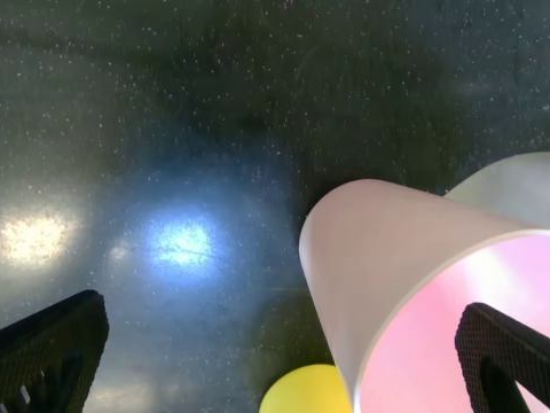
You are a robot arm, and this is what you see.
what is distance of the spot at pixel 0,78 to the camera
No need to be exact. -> approx. 11 cm
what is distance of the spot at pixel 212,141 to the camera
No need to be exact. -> approx. 14 cm
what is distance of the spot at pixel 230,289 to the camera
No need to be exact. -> approx. 17 cm
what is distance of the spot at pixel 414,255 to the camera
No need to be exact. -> approx. 10 cm
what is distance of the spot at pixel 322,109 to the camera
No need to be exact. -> approx. 15 cm
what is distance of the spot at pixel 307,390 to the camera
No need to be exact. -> approx. 18 cm
